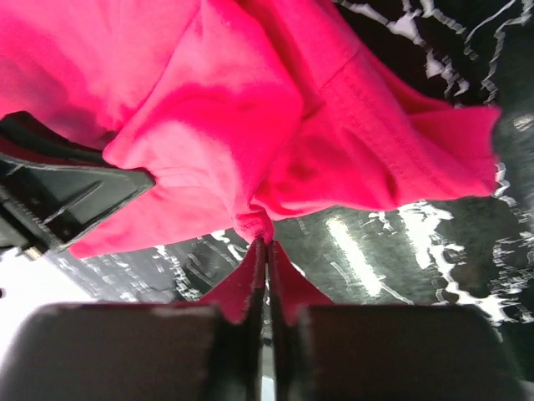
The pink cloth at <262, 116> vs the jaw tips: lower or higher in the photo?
higher

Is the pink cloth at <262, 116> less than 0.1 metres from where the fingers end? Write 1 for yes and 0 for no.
1

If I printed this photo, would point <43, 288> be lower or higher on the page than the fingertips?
lower

